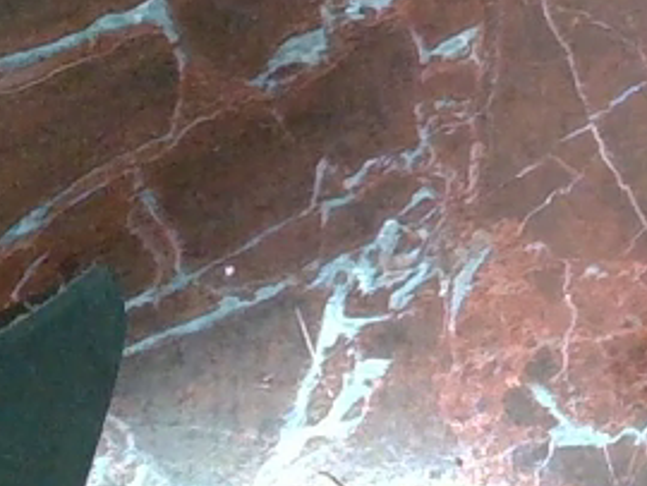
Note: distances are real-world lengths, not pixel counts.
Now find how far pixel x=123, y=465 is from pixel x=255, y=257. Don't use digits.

forty-three millimetres

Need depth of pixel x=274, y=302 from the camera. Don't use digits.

one hundred eighty-one millimetres

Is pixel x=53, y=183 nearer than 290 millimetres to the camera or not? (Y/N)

Y

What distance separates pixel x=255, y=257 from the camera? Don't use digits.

one hundred seventy-nine millimetres

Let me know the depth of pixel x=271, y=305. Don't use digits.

one hundred eighty-one millimetres

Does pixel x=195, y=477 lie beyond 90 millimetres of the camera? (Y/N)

Y

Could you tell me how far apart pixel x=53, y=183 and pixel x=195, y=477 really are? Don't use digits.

sixty millimetres

